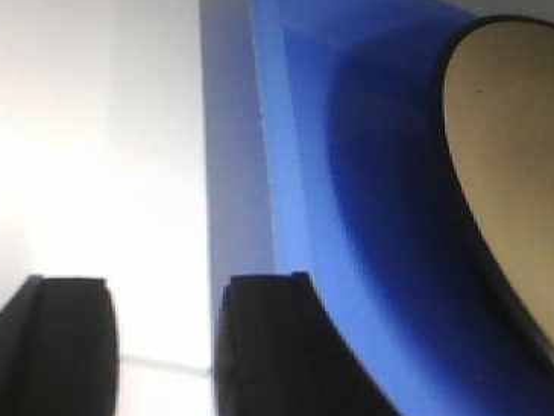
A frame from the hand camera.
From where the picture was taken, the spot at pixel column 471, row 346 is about 12 inches away.
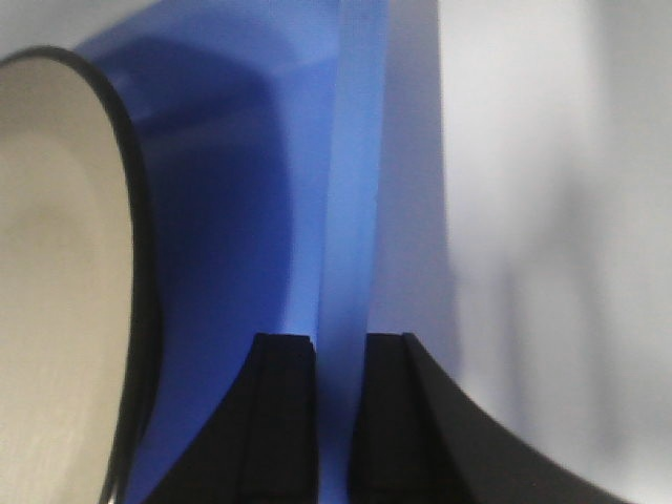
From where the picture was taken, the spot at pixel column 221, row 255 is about 9 inches away.
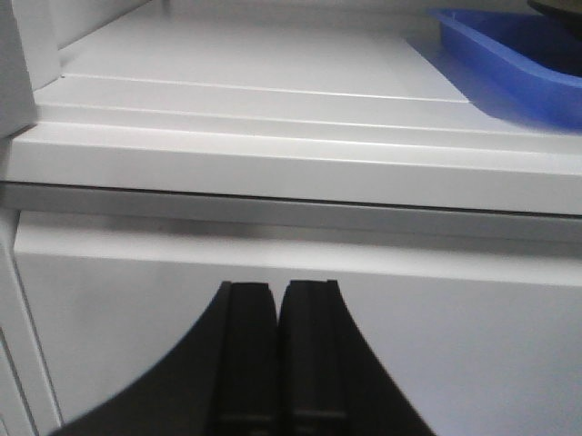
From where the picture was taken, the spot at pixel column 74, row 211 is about 9 inches away.
